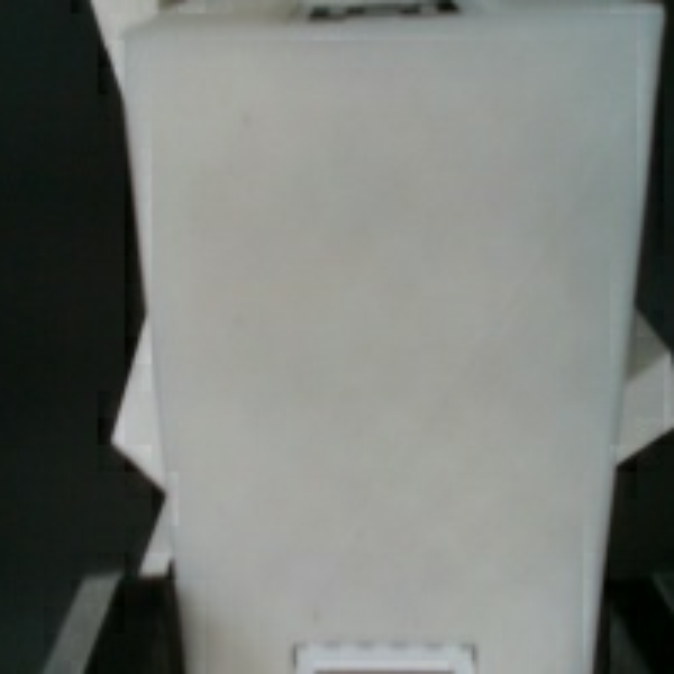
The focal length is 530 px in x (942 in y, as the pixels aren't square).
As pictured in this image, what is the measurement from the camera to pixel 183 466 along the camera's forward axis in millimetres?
70

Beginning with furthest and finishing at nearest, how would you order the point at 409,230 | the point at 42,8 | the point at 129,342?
1. the point at 129,342
2. the point at 42,8
3. the point at 409,230

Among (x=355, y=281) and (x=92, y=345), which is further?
(x=92, y=345)

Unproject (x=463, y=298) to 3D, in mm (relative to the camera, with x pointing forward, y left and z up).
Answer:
(65, -15, 3)

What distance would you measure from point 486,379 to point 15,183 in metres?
0.230

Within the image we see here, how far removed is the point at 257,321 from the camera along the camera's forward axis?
66 mm

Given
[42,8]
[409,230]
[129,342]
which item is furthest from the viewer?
[129,342]

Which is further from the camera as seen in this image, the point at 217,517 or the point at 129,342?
the point at 129,342

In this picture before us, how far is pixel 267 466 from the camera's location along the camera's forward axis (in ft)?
0.229

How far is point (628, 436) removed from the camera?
0.225 meters

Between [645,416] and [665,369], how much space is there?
0.014m

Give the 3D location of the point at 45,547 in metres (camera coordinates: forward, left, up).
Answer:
(0.273, 0.147, -0.060)

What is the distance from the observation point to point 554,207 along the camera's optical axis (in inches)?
2.46

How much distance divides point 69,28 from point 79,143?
26 mm

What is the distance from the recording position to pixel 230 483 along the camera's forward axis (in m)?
0.070

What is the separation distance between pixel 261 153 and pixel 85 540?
250 mm

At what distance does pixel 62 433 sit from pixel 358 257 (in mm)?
238

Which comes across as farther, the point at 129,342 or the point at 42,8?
the point at 129,342

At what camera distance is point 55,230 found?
23.5cm

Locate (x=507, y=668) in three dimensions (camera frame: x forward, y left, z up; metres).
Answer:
(0.074, -0.024, -0.026)

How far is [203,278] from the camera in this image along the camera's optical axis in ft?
0.214

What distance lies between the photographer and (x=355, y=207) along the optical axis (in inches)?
2.48
